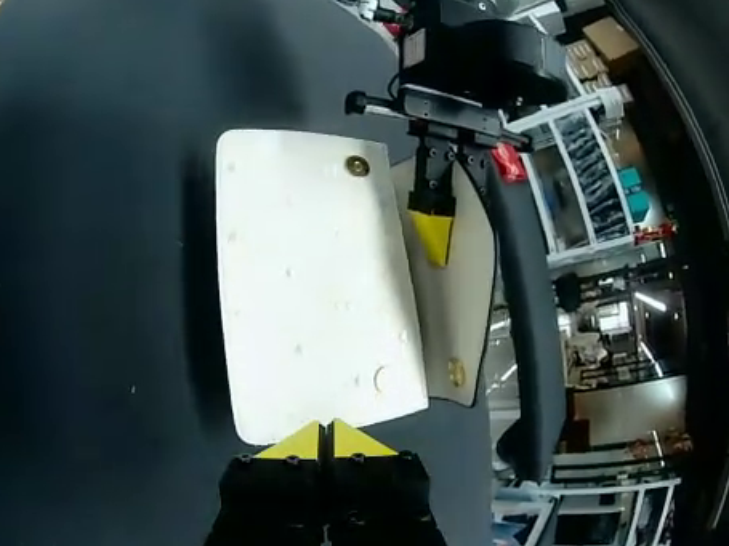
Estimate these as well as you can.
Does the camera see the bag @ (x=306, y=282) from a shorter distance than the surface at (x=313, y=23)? yes
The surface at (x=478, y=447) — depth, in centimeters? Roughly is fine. Roughly 50 cm.
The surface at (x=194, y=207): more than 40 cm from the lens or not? no
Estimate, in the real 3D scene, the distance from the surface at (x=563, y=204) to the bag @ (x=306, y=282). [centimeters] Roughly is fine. Straight line: 304 cm.
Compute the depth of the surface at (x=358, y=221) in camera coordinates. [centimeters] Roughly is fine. Close to 22 cm.
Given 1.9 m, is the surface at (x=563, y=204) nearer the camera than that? no
